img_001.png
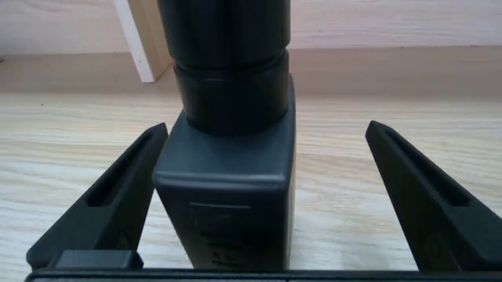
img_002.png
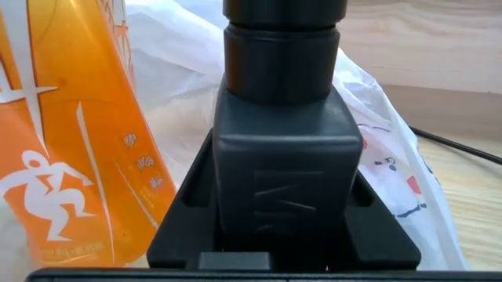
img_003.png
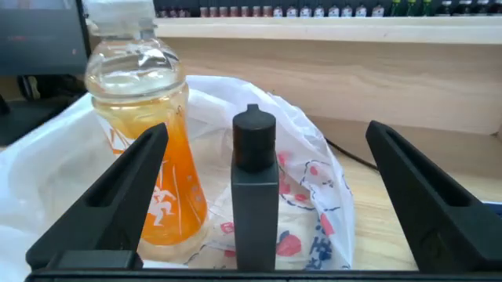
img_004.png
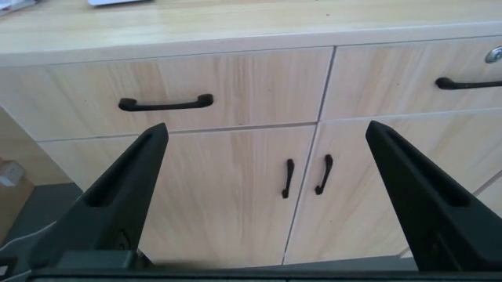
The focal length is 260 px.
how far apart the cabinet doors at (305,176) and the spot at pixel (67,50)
I'd say 48.8 centimetres.
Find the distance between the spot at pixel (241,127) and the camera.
About 43.8 centimetres from the camera.
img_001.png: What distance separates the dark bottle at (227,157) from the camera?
The camera is 6.4 centimetres from the dark bottle at (227,157).
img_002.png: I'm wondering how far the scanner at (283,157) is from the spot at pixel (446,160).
Roughly 18.8 centimetres.
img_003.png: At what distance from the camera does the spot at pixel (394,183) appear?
The camera is 10.1 centimetres from the spot at pixel (394,183).
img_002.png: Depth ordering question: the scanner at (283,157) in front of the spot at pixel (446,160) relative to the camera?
yes
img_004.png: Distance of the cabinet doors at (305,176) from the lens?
It's roughly 59.0 centimetres from the lens.
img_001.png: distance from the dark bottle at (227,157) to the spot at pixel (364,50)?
About 32.3 centimetres.
